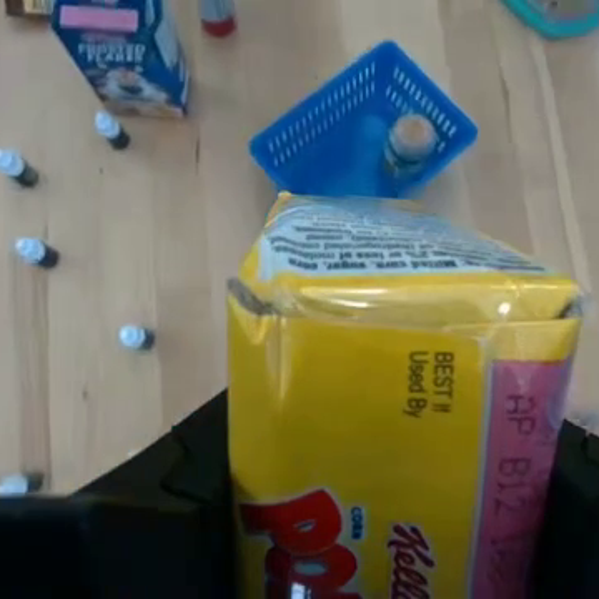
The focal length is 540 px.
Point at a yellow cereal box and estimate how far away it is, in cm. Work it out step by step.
Pixel: (393, 383)
Edges: (228, 396), (564, 396)
Size in pixels = 564 - 228 = 336 px
Actual size ≈ 4.0 cm
Distance = focal length * actual size / size in pixels = 540 * 4.0 / 336 = 6.4 cm
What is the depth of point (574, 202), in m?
0.482
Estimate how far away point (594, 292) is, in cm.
46.7
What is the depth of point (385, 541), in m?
0.065
